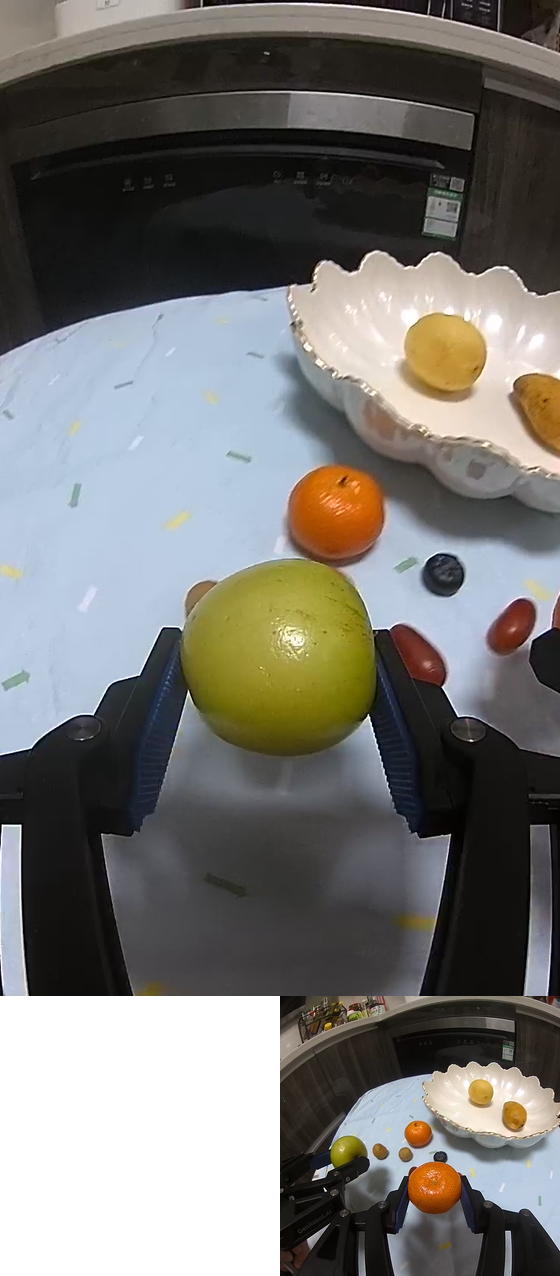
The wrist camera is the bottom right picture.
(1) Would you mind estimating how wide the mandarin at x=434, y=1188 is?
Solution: 1.6in
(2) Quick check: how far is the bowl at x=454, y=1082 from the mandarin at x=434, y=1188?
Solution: 11.3in
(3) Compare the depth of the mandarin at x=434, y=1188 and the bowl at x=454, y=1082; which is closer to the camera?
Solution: The mandarin
